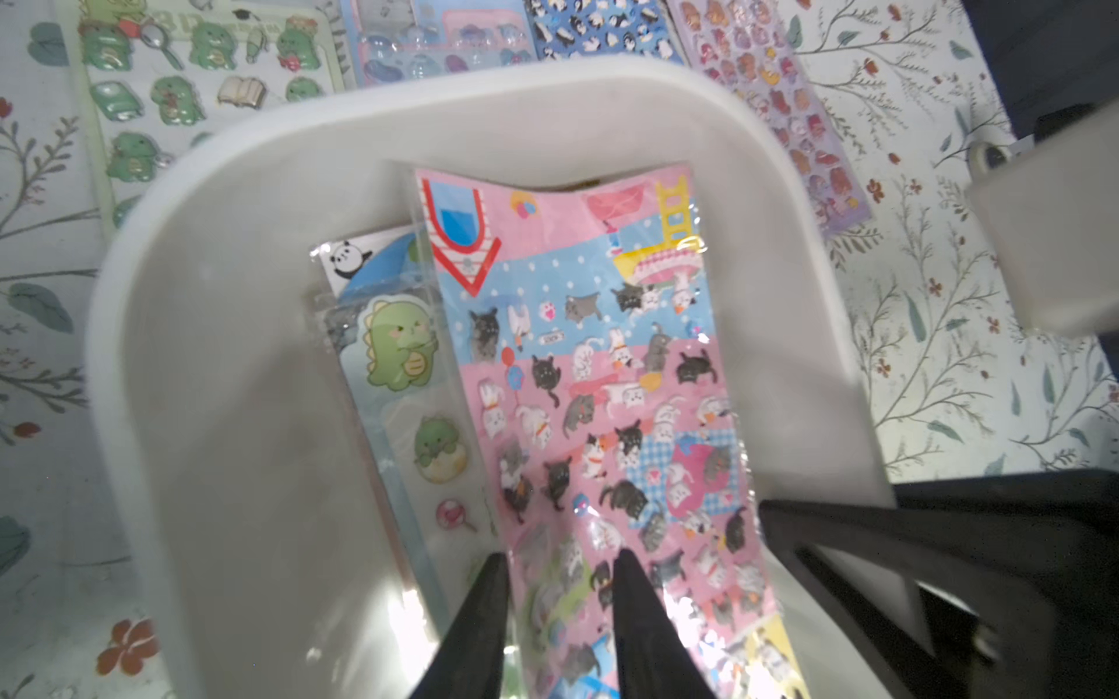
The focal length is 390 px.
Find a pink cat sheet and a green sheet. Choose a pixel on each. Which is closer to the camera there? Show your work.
Pink cat sheet: pixel (593, 374), depth ≈ 11.1 cm
Green sheet: pixel (181, 91), depth ≈ 16.2 cm
Compare the depths: 11.1 < 16.2
Closer: pink cat sheet
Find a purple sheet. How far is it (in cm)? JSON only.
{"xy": [781, 102], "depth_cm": 26.7}
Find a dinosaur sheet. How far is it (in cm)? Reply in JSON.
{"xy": [400, 363], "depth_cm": 11.2}
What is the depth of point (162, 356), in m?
0.080
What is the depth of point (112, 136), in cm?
15.2
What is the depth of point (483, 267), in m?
0.103
